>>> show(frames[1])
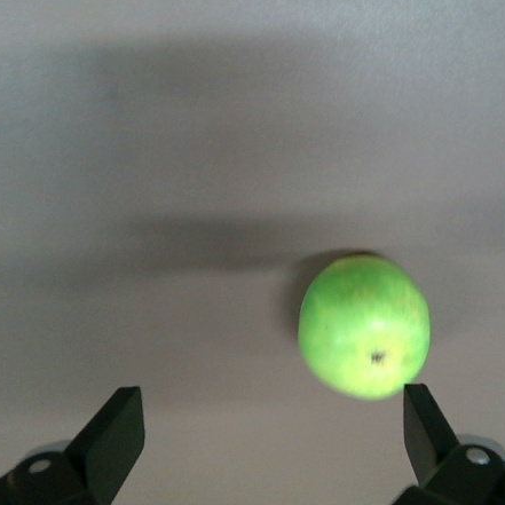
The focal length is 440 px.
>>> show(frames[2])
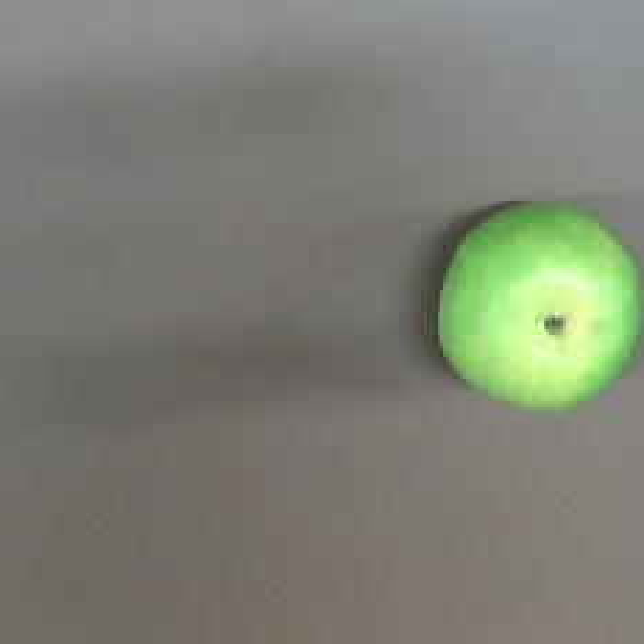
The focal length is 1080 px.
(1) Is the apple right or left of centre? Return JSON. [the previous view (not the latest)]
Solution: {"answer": "right"}
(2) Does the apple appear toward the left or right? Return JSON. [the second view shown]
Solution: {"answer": "right"}
